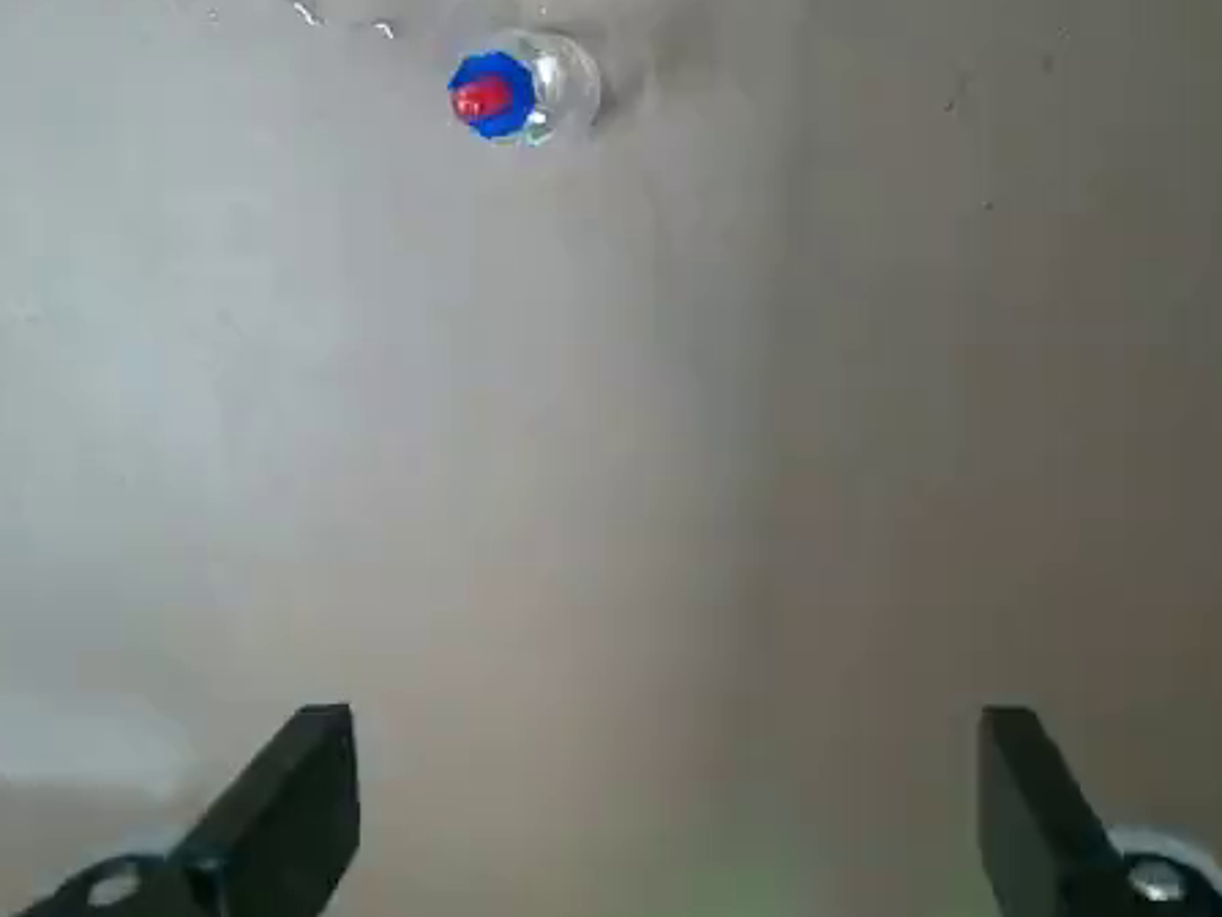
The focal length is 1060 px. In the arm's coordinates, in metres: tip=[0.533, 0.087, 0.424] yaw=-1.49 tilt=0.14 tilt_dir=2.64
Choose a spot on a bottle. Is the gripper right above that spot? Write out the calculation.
Bottle: at (527, 85)
Spot straight below the gripper: (780, 271)
Offset right in the picture ≈ -0.103 m
Offset up in the picture ≈ 0.097 m
Picture right, in the arm's axes = (cos(yaw), sin(yaw)) = (cos(-1.49), sin(-1.49)) = (0.081, -0.997)
Picture up, in the arm's axes = (-sin(yaw), cos(yaw)) = (0.997, 0.081)
Move = offset right × picture right + offset up × picture up = -0.103 × (0.081, -0.997) + 0.097 × (0.997, 0.081) = (0.088, 0.111) m
New position = tip + move = (0.533, 0.087) + (0.088, 0.111) = (0.621, 0.198) m
Length of the move = √(0.088² + 0.111²) = 0.142 m
Lined up (within 0.02 m)? 0.142 ≥ 0.02, so no
